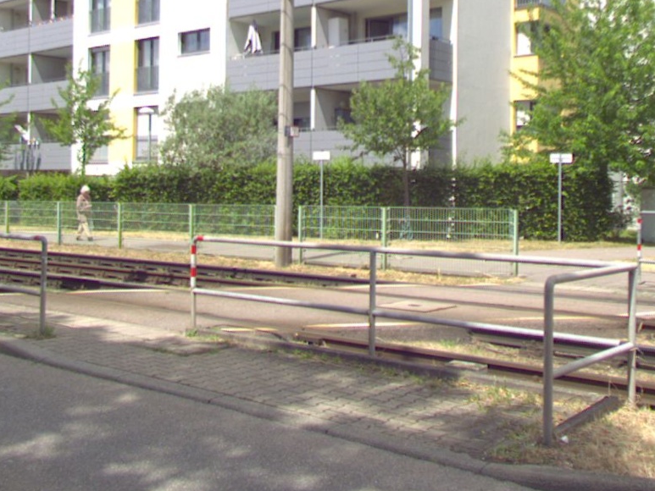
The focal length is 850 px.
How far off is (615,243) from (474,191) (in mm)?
4837

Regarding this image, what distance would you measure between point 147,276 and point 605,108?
13.6m

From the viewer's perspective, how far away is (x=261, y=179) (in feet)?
79.1

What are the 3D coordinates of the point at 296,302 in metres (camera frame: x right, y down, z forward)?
(-0.40, 0.69, 10.70)

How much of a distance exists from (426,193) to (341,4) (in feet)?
27.3

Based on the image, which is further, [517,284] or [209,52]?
[209,52]

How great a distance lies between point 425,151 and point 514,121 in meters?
9.08

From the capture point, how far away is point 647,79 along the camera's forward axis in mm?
23238

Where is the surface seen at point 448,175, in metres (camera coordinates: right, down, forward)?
(3.25, -1.85, 22.83)

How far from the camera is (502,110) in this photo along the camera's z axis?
29708 millimetres

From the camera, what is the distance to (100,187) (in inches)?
1184

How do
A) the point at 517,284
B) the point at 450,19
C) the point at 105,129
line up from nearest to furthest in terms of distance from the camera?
the point at 517,284, the point at 450,19, the point at 105,129

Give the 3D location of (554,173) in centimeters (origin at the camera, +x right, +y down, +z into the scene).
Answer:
(626, -197, 2356)

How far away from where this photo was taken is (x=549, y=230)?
2370cm

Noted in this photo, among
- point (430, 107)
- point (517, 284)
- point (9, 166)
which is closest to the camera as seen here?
point (517, 284)

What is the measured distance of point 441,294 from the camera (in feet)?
38.4

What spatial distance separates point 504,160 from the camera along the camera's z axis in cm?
2700

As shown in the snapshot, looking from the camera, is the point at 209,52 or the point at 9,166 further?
the point at 9,166

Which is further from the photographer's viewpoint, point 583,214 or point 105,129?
point 105,129

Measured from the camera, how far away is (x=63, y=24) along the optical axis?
37.3 metres

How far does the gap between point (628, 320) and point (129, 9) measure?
29139 millimetres

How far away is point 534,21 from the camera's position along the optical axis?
24796mm

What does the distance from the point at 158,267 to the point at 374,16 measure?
1567 centimetres
